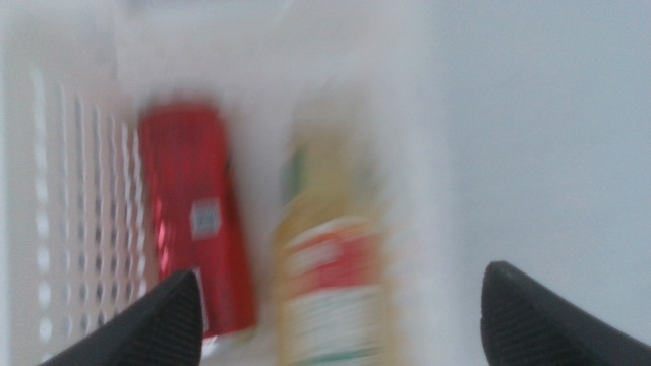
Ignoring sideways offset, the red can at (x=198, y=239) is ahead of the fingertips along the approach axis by 14 centimeters.
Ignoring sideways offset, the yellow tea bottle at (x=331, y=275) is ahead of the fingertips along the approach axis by 11 centimeters.
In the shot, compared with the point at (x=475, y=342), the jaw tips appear higher.
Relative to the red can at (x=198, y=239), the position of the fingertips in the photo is lower.
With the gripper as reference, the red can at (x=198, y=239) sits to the left.
